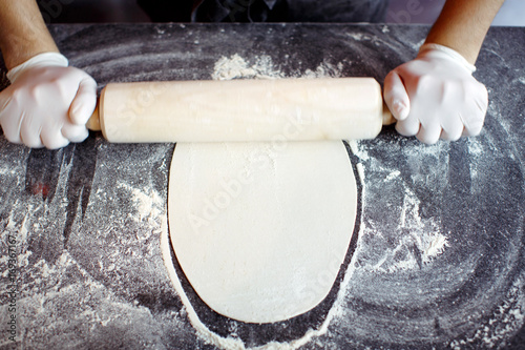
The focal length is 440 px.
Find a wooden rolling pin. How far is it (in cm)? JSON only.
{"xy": [240, 109], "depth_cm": 49.1}
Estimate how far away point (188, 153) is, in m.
0.526
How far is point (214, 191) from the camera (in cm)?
49.9
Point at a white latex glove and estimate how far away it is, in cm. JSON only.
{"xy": [436, 96], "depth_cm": 49.6}
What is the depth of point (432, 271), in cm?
48.4
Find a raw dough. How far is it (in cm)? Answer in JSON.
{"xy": [260, 224], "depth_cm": 48.3}
